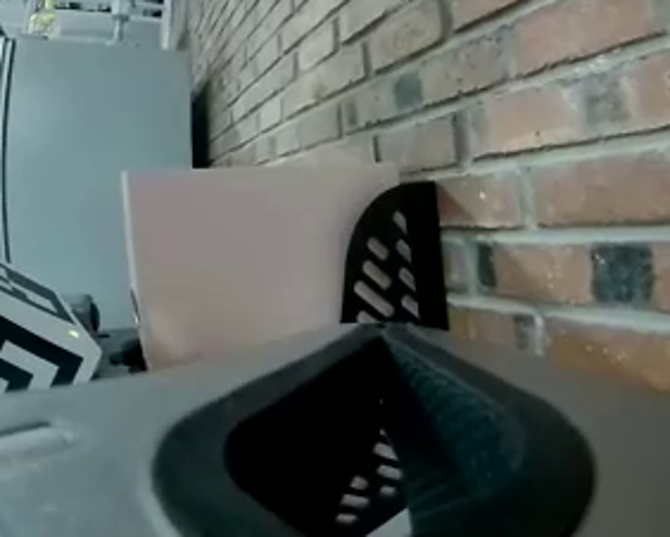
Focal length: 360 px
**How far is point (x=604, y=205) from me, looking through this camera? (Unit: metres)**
Approx. 0.20 metres.

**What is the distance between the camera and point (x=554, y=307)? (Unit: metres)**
Approx. 0.26 metres.

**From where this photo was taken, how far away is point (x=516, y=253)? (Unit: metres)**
Approx. 0.27 metres.

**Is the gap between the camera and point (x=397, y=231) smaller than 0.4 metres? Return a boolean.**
True

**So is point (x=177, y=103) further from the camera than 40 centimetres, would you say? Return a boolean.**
True

